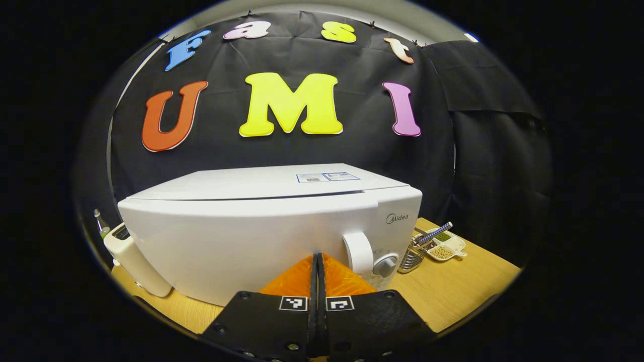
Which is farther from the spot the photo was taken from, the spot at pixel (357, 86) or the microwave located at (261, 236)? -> Between the spot at pixel (357, 86) and the microwave located at (261, 236), the object deeper in the scene is the spot at pixel (357, 86).
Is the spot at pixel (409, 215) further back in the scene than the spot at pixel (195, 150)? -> no
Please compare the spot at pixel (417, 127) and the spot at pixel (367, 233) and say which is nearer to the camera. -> When the spot at pixel (417, 127) and the spot at pixel (367, 233) are compared by distance to the camera, the closer is the spot at pixel (367, 233).
